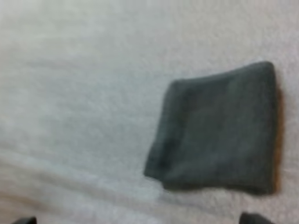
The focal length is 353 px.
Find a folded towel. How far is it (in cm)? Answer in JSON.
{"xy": [218, 130], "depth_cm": 44.4}
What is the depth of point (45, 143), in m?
0.579
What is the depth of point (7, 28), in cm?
75.4
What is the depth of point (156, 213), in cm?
44.5
